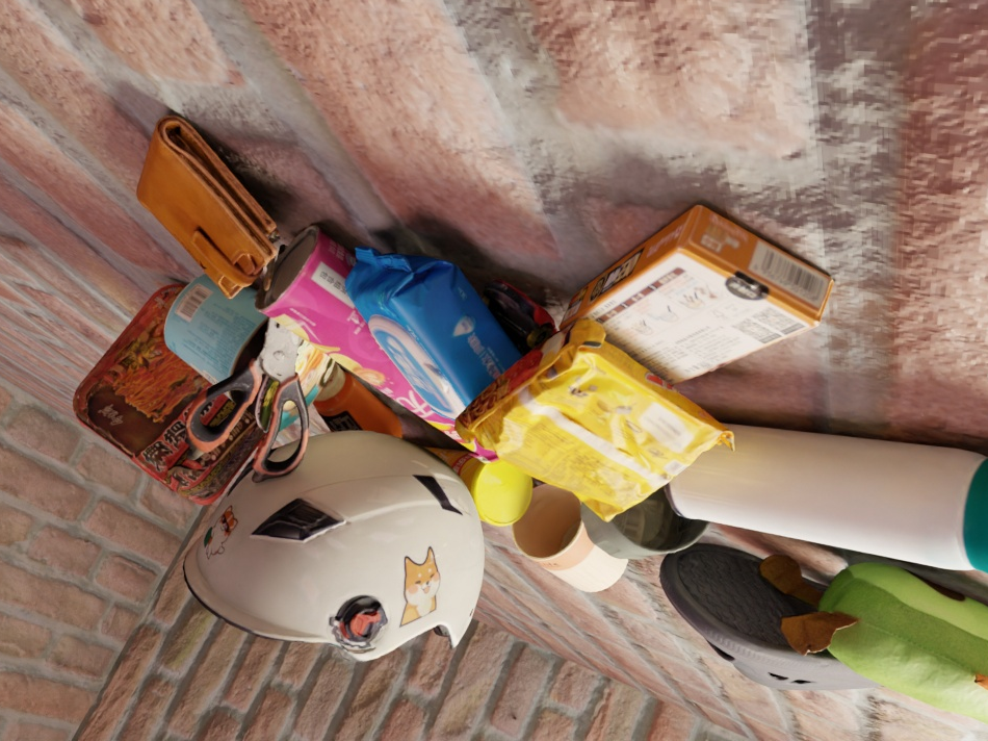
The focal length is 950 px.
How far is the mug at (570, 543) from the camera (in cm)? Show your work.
Edges: (527, 508), (621, 577)
Real size across the view ≈ 12.0 cm
Size in pixels = sqrt((621 - 527)^2 + (577 - 508)^2) = 117 px
Depth = focal length * real size / size in pixels = 950 * 12.0 / 117 = 97.4 cm
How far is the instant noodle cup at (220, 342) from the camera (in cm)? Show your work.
Edges: (180, 293), (312, 402)
Real size across the view ≈ 14.6 cm
Size in pixels = sqrt((312 - 180)^2 + (402 - 293)^2) = 171 px
Depth = focal length * real size / size in pixels = 950 * 14.6 / 171 = 81.1 cm
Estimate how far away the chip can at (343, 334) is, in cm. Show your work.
Edges: (256, 299), (468, 445)
Real size across the view ≈ 18.2 cm
Size in pixels = sqrt((468 - 256)^2 + (445 - 299)^2) = 257 px
Depth = focal length * real size / size in pixels = 950 * 18.2 / 257 = 67.3 cm
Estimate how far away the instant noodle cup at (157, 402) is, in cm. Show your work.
Edges: (114, 341), (252, 454)
Real size across the view ≈ 16.8 cm
Size in pixels = sqrt((252 - 114)^2 + (454 - 341)^2) = 178 px
Depth = focal length * real size / size in pixels = 950 * 16.8 / 178 = 89.7 cm
